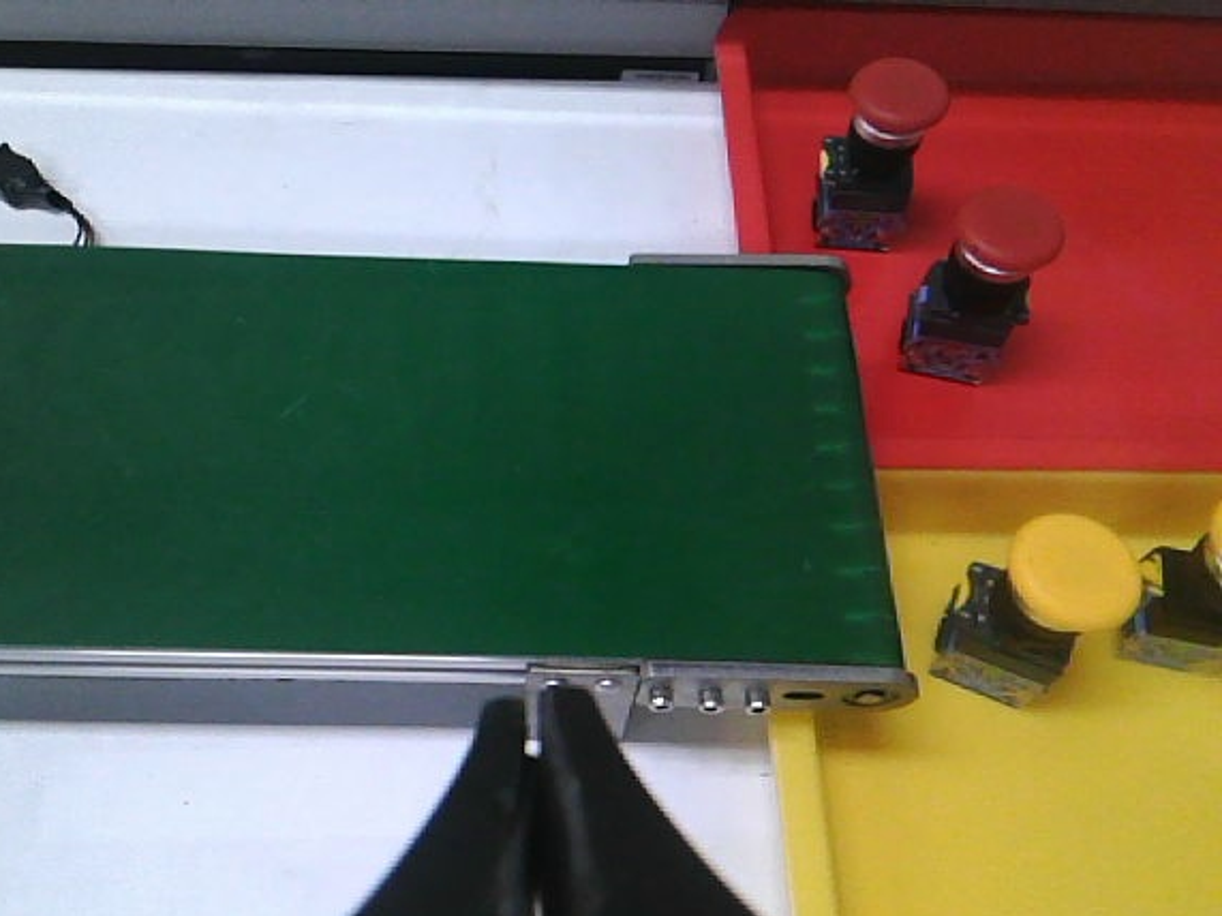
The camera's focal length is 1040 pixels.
In camera coordinates, the small black connector has a depth of 18 inches.
In camera coordinates, the red button near (902, 97) has a depth of 16 inches.
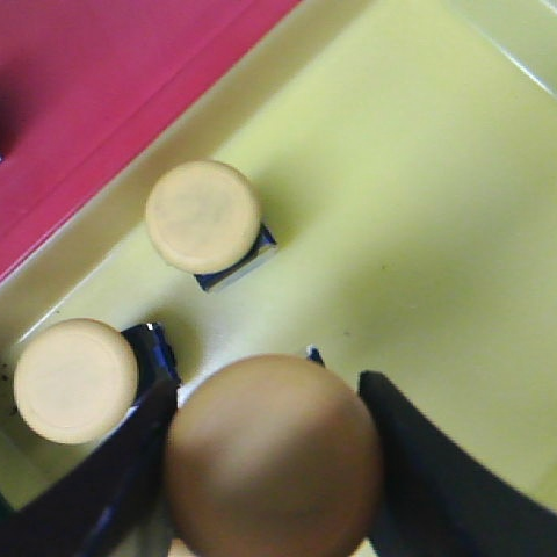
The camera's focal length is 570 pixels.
In camera coordinates, the yellow button near (203, 209) has a depth of 7 inches.
In camera coordinates, the red tray near (74, 81) has a depth of 11 inches.
